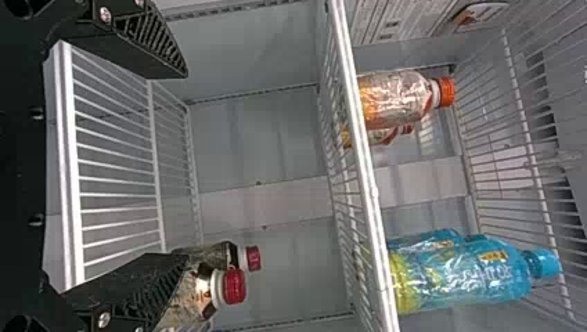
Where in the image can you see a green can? I don't see a green can.
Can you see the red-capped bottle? yes
